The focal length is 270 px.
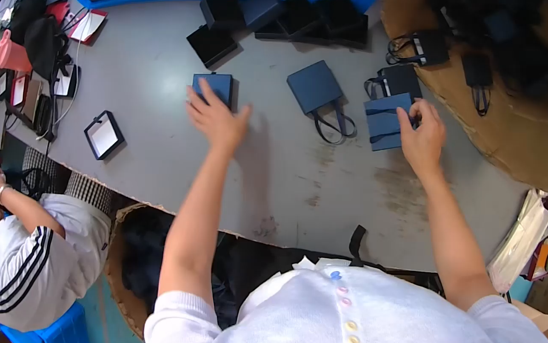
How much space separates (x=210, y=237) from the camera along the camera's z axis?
0.395 m

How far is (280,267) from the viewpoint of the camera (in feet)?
1.501

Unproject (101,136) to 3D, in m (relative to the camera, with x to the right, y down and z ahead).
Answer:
(-0.431, -0.074, 0.546)

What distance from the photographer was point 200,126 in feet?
1.598

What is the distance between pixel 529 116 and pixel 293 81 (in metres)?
0.817

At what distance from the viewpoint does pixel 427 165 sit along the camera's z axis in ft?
1.187

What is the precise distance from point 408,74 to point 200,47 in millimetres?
495

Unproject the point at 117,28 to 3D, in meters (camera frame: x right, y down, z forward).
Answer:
(-0.427, -0.355, 0.526)

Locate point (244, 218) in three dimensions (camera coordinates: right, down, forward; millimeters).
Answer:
(-67, 103, 579)

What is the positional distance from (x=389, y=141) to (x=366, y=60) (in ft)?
0.818

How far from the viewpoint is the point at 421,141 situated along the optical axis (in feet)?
1.187

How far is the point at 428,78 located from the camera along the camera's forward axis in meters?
0.574

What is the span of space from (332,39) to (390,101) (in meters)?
0.215

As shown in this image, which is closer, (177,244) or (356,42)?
(177,244)

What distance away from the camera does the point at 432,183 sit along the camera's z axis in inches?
14.05

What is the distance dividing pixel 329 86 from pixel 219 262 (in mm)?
686

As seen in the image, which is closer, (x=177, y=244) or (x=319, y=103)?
(x=177, y=244)

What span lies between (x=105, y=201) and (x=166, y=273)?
58.9 centimetres

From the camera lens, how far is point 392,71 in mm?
539

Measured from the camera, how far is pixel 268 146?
1.904ft
